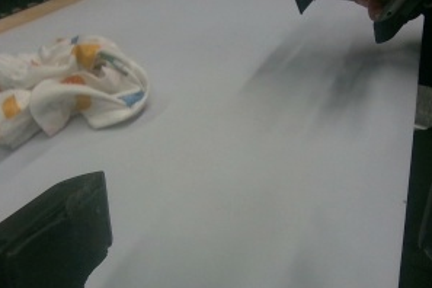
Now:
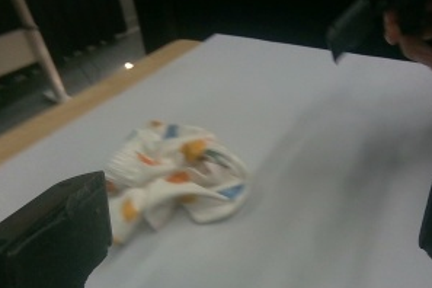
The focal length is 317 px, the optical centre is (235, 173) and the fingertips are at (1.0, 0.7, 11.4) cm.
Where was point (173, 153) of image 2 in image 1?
[67, 57]
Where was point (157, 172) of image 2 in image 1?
[46, 73]
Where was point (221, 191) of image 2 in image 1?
[120, 97]
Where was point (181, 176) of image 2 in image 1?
[74, 80]
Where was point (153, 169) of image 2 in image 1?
[42, 70]
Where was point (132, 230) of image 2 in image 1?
[18, 131]
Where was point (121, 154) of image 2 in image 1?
[7, 55]
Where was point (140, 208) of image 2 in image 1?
[24, 106]
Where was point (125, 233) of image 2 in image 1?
[8, 130]
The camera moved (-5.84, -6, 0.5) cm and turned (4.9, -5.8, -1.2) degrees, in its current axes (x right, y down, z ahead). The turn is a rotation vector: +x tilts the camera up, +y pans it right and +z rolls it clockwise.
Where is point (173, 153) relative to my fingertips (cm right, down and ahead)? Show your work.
In image 1: (67, 57)
Lens distortion: small
With the camera's turn undone = (67, 57) rotated by (-4.9, 5.8, 1.2) degrees = (112, 88)
Shift in y = 88 - 153 = -65 px
Pixels from centre = 88 - 173 = -85 px
Depth = (focal length · move down - pixels from centre · move ahead) / shift = (317 · (-6) - (-85) · 0.5) / (-65) = (-1902 - (-42.5)) / (-65) = -1859.5 / (-65) = 28.6 cm
Right of the camera = (x - centre x) · depth / focal length = (173 - 235) · 28.6 / 317 = -5.6 cm
Down from the camera = (y - centre y) · depth / focal length = (153 - 173) · 28.6 / 317 = -1.8 cm
From the fingertips = (right, down, depth) - fingertips = (-5.6, -1.8, 28.6) - (1.0, 0.7, 11.4) = (-6.6, -2.5, 17.2) cm
Between the fingers? no
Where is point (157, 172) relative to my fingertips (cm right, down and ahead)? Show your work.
In image 1: (46, 73)
Lens distortion: small
With the camera's turn undone = (46, 73) rotated by (-4.9, 5.8, 1.2) degrees = (92, 103)
Shift in y = 103 - 172 = -69 px
Pixels from centre = 103 - 173 = -70 px
Depth = (focal length · move down - pixels from centre · move ahead) / shift = (317 · (-6) - (-70) · 0.5) / (-69) = (-1902 - (-35)) / (-69) = -1867 / (-69) = 27.1 cm
Right of the camera = (x - centre x) · depth / focal length = (157 - 235) · 27.1 / 317 = -6.7 cm
Down from the camera = (y - centre y) · depth / focal length = (172 - 173) · 27.1 / 317 = -0.1 cm
From the fingertips = (right, down, depth) - fingertips = (-6.7, -0.1, 27.1) - (1.0, 0.7, 11.4) = (-7.7, -0.8, 15.7) cm
Between the fingers? no
